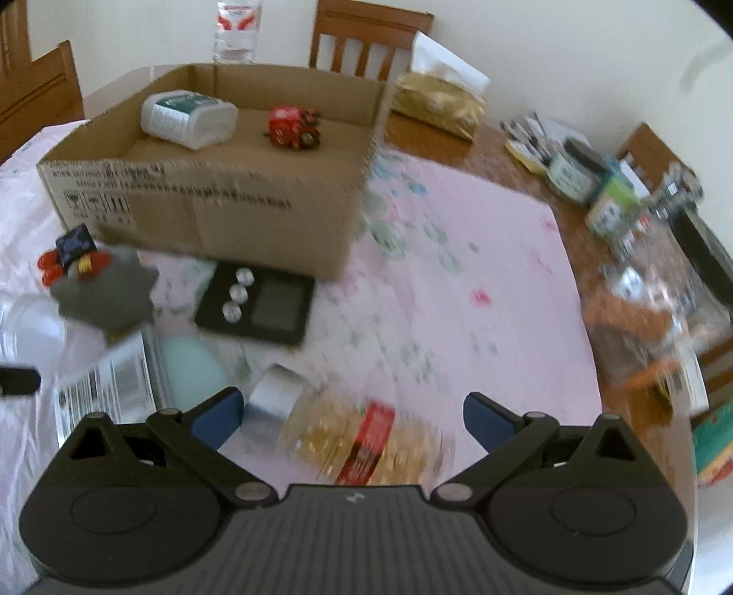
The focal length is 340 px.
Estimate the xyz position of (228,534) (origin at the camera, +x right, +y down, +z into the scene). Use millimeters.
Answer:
(-20, 34, 42)

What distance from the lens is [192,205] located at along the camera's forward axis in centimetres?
18.1

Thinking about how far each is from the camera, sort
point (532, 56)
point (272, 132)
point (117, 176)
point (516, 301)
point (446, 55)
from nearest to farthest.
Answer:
point (117, 176) → point (516, 301) → point (272, 132) → point (446, 55) → point (532, 56)

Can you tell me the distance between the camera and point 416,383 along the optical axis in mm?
199

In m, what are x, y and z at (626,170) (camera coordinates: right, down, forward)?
(0.999, -0.526, 0.871)

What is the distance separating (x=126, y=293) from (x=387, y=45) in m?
1.171

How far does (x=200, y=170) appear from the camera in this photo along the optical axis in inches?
6.33

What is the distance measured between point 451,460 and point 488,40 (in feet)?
4.253

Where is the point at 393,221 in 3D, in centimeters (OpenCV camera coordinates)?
(3.2, -7.8, 28.0)

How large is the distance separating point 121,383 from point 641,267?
38.1 centimetres

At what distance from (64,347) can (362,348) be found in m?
0.201

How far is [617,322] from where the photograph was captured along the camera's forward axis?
0.229m

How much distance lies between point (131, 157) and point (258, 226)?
20.2 cm

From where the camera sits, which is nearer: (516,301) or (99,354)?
(99,354)

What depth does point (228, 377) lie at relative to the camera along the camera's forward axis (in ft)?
0.594

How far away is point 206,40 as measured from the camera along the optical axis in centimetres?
91.0

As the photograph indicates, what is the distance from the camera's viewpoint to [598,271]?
310 mm

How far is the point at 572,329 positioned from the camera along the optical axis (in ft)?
0.820

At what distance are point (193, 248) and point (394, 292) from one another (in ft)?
0.470

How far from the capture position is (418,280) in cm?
24.7

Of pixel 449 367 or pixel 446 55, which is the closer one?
pixel 449 367

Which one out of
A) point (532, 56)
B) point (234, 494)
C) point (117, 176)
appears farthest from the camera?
point (532, 56)

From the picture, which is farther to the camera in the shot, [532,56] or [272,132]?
[532,56]
